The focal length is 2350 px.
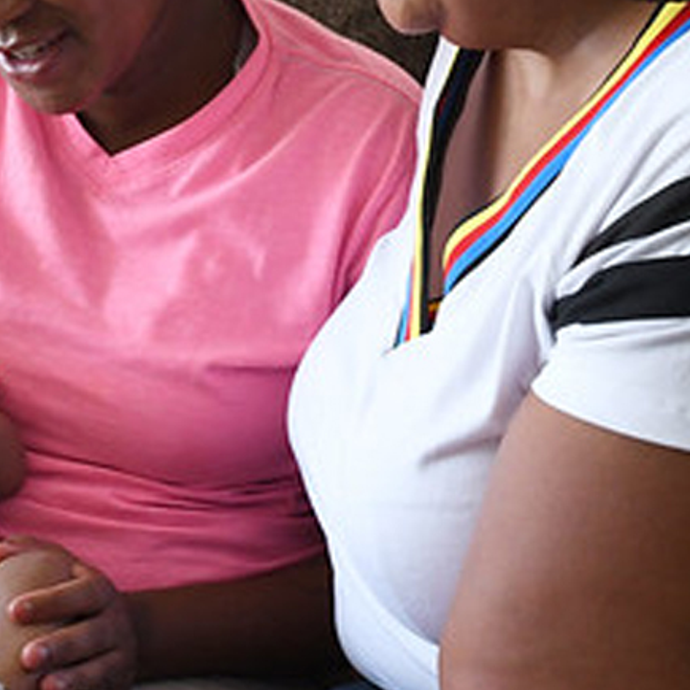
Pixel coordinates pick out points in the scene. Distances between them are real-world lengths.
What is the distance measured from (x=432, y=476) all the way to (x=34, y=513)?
1.54 feet

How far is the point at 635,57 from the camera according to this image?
1088 millimetres

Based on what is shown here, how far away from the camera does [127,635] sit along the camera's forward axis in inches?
55.1

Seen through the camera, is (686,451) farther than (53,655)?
No

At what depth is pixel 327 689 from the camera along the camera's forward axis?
60.5 inches

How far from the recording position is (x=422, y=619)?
118 centimetres

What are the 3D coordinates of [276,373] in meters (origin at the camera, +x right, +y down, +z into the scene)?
(-0.04, 0.02, 1.48)

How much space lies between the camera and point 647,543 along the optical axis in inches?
38.2

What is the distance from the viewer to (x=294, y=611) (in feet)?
4.88

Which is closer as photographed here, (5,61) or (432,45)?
(5,61)

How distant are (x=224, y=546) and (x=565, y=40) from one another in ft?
1.60

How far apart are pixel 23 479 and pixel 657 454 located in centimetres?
66

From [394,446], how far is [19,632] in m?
0.31

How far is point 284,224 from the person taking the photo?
1497 millimetres

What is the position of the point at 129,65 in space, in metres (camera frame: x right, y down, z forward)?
(-0.14, -0.18, 1.54)

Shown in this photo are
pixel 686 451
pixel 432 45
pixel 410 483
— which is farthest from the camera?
pixel 432 45

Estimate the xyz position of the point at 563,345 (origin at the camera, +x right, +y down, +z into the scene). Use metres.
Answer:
(0.09, 0.00, 1.02)

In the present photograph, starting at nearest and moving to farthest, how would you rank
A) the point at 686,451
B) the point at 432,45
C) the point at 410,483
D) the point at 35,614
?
the point at 686,451 → the point at 410,483 → the point at 35,614 → the point at 432,45

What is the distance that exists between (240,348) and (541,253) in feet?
1.46

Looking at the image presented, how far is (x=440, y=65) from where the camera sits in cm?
136

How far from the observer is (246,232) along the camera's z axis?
1.50 m

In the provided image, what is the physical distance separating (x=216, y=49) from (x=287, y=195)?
0.44 ft
